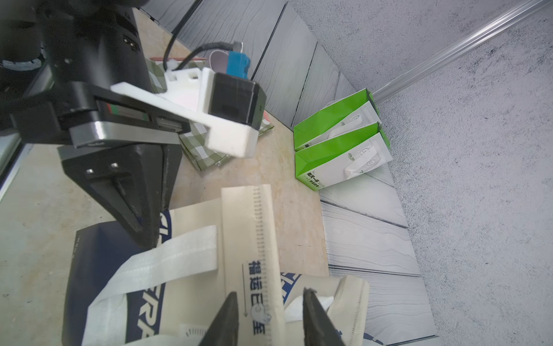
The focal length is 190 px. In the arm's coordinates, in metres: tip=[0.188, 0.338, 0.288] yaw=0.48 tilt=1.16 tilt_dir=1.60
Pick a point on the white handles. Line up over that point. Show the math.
White handles: at (167, 260)
Spot straight below the gripper: (264, 295)
Error right in the picture ~ -0.032 m
Error up in the picture ~ 0.018 m
Picture right, in the arm's axes = (cos(yaw), sin(yaw)) = (cos(0.48), sin(0.48)) = (0.887, 0.462)
Picture up, in the arm's axes = (-sin(yaw), cos(yaw)) = (-0.462, 0.887)
Move = error right * picture right + error up * picture up = -0.032 * (0.887, 0.462) + 0.018 * (-0.462, 0.887) = (-0.037, 0.001) m
Target = tip + move = (0.188, 0.338) + (-0.037, 0.001) = (0.151, 0.339) m
Distance to move = sqrt((-0.037)**2 + 0.001**2) = 0.037 m
Lined up to begin with (within 0.02 m)? 0.037 >= 0.02, so no
